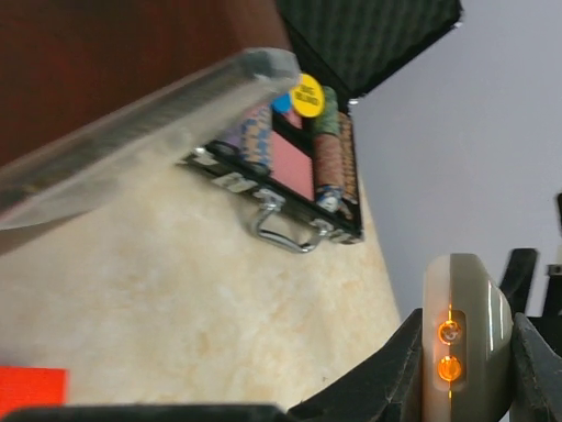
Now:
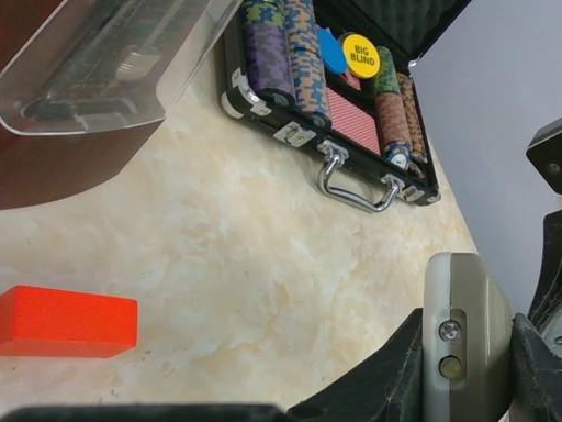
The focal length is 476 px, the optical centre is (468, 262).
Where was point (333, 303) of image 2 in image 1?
[251, 348]
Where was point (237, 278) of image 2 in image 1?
[162, 330]
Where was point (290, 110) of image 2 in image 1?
[234, 160]
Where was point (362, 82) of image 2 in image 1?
[303, 121]
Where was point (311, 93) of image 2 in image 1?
[256, 144]
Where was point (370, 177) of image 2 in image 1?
[299, 219]
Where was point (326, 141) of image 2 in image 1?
[264, 189]
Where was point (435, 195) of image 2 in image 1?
[359, 236]
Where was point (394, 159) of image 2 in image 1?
[325, 202]
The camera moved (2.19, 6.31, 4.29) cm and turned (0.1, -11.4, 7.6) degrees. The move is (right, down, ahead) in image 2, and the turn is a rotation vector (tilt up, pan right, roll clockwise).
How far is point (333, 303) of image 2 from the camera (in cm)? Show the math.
In image 1: (251, 348)
Lens distortion: small
With the camera's turn undone = (251, 348) rotated by (-0.1, 11.4, -7.6) degrees = (369, 364)
Disparity in y = 364 - 303 = 61 px
Pixels from centre = 364 - 262 = 102 px
Depth = (focal length * move down - pixels from centre * move ahead) / disparity = (476 * 6.31 - 102 * 4.29) / 61 = (3003.56 - 437.58) / 61 = 2565.98 / 61 = 42.1 cm
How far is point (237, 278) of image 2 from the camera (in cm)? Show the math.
In image 1: (162, 330)
Lens distortion: small
With the camera's turn undone = (162, 330) rotated by (-0.1, 11.4, -7.6) degrees = (292, 355)
Disparity in y = 355 - 278 = 77 px
Pixels from centre = 355 - 262 = 93 px
Depth = (focal length * move down - pixels from centre * move ahead) / disparity = (476 * 6.31 - 93 * 4.29) / 77 = (3003.56 - 398.97) / 77 = 2604.59 / 77 = 33.8 cm
